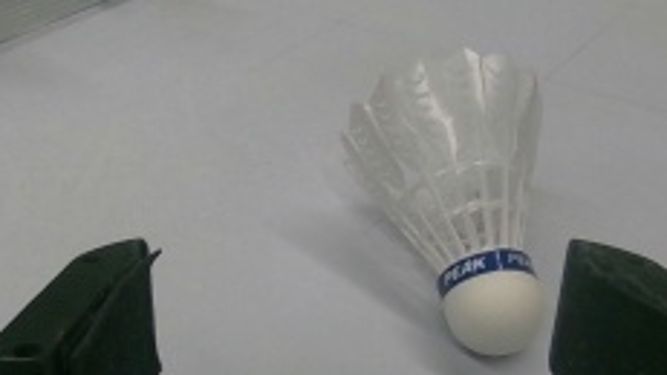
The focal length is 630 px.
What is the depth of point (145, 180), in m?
0.241
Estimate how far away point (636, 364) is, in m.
0.084
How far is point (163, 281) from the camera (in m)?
0.200
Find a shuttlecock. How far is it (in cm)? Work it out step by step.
Location: (443, 128)
Edges: (440, 59), (444, 319)
Size in pixels = √((444 - 440)² + (319 - 59)²) = 260 px
Real size ≈ 7.5 cm
Depth = focal length × real size / size in pixels = 630 × 7.5 / 260 = 18.2 cm
